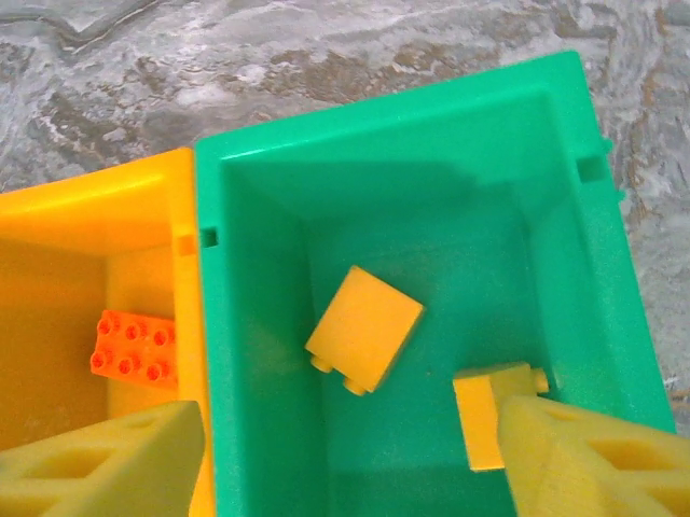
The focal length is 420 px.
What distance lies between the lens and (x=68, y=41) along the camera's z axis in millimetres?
274

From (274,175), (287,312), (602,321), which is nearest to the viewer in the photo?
(602,321)

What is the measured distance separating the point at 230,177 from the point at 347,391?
0.11 metres

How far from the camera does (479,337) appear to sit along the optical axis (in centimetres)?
18.0

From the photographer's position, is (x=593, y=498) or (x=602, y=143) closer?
(x=593, y=498)

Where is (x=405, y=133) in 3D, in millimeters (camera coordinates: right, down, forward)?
(18, -39, 129)

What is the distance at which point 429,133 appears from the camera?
0.428 ft

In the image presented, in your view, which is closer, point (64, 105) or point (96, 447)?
point (96, 447)

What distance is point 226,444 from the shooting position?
0.12 metres

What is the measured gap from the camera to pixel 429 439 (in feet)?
0.59

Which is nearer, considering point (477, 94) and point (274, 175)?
point (477, 94)

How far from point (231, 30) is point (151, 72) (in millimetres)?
56

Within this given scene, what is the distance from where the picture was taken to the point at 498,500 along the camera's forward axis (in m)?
0.17

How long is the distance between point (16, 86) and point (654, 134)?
373mm

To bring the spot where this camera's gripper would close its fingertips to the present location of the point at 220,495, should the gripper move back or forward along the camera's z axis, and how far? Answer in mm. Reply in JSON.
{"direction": "forward", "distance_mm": 27}

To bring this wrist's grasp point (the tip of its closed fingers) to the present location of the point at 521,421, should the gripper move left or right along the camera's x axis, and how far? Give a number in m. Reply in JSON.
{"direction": "right", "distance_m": 0.033}

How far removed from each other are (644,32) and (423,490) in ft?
0.72

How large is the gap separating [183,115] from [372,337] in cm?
17.3

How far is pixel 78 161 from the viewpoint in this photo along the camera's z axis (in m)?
0.26

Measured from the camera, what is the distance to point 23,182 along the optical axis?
267mm

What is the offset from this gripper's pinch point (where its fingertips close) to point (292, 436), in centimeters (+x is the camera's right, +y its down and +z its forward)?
(-2.1, 3.0, 6.0)

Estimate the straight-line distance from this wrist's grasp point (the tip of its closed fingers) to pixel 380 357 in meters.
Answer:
0.07

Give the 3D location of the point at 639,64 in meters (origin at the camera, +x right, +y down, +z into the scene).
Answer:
(0.128, -0.085, 0.182)

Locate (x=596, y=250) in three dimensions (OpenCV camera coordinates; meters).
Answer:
(0.063, -0.002, 0.106)

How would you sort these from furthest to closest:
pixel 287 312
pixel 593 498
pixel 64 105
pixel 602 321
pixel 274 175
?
pixel 64 105, pixel 287 312, pixel 274 175, pixel 602 321, pixel 593 498

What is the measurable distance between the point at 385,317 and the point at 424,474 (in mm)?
74

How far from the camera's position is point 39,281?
0.20m
